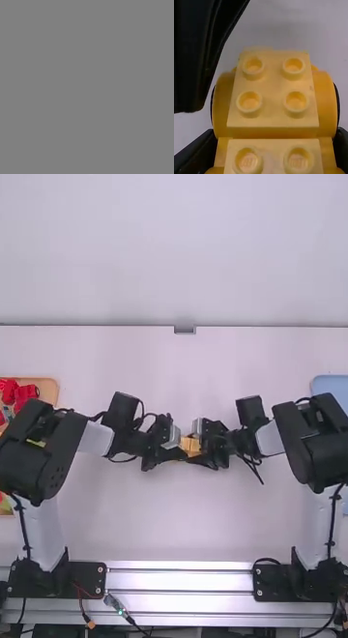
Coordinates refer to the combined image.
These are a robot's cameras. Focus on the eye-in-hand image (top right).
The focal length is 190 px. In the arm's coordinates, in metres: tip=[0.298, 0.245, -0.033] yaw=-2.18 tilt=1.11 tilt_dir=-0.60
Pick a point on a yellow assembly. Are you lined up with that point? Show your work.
Yellow assembly: at (272, 116)
Going straight down, the gripper lands at: (274, 139)
Offset right in the image ≈ 0.000 m
Offset up in the image ≈ -0.001 m
Image right, in the arm's axes = (cos(yaw), sin(yaw)) = (cos(-2.18), sin(-2.18)) = (-0.572, -0.820)
Image up, in the arm's axes = (-sin(yaw), cos(yaw)) = (0.820, -0.572)
Move = offset right × image right + offset up × image up = 0.000 × (-0.572, -0.820) + (-0.001) × (0.820, -0.572) = (-0.001, 0.001) m
New position = tip + move = (0.298, 0.245) + (-0.001, 0.001) = (0.297, 0.246) m
Length of the move = √((-0.001)² + 0.001²) = 0.001 m
Lined up (within 0.02 m)? 0.001 < 0.02, so yes
